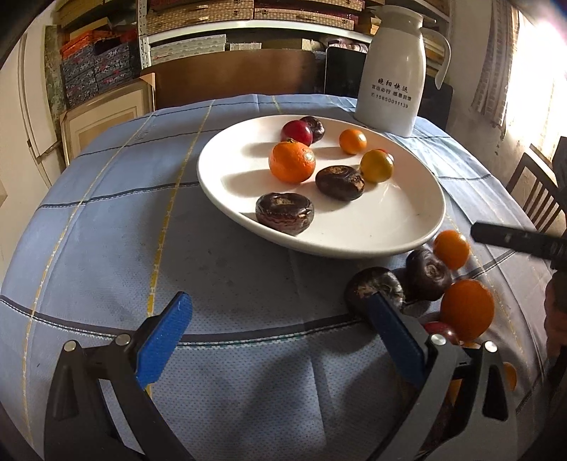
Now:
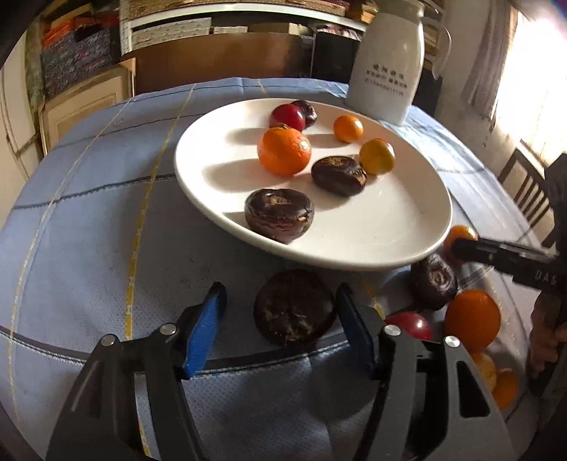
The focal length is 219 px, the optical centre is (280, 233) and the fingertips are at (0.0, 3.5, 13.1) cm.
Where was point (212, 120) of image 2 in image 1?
[230, 134]
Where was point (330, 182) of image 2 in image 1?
[332, 188]
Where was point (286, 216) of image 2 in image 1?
[288, 213]
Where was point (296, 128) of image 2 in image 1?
[303, 142]
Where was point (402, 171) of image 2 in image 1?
[400, 178]
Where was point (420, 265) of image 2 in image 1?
[415, 260]
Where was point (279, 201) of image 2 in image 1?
[284, 202]
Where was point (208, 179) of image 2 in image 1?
[227, 186]
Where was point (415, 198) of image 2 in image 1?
[412, 202]
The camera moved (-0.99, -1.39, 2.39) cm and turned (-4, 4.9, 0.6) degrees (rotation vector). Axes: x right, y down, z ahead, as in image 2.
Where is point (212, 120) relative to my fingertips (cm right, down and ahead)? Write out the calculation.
Match in image 1: (230, 134)
Lens distortion: too large to triangulate
Depth by eye ≈ 20.0 cm
Right of the camera ≈ -7.1 cm
Down from the camera ≈ -12.0 cm
From the fingertips = (right, down, depth) - fingertips = (-7.1, -12.0, 20.0) - (0.0, 3.5, 13.1) = (-7.1, -15.5, 6.9) cm
Between the fingers? no
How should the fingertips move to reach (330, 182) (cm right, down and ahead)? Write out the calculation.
Match in image 1: (332, 188)
Lens distortion: small
Corrected for the turn = (332, 188) rotated by (4, -4.9, -0.6) degrees = (313, 172)
Disparity in x = 313 - 330 = -17 px
Pixels from centre = 313 - 280 = 33 px
Depth = (focal length · move right - pixels from centre · move ahead) / disparity = (219 · (-0.99) - 33 · 2.39) / (-17) = (-216.81 - 78.87) / (-17) = -295.68 / (-17) = 17.4 cm
Right of the camera ≈ 4.2 cm
Down from the camera ≈ -4.2 cm
From the fingertips = (right, down, depth) - fingertips = (4.2, -4.2, 17.4) - (0.0, 3.5, 13.1) = (4.2, -7.7, 4.3) cm
Between the fingers? no
